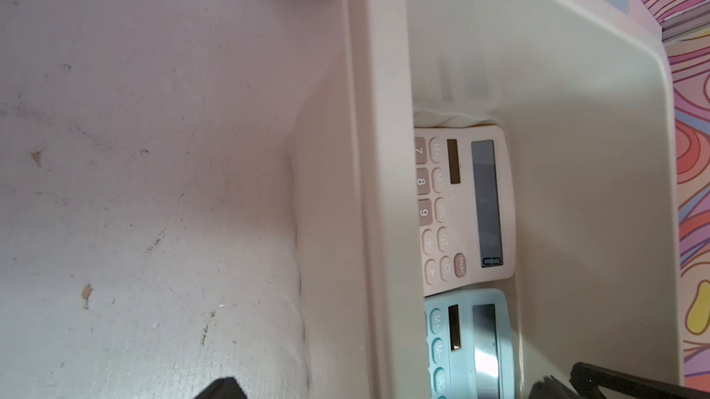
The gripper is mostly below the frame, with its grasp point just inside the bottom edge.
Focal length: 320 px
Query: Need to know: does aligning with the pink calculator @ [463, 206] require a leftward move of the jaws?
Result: No.
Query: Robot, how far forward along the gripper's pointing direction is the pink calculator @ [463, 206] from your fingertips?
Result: 6.3 in.
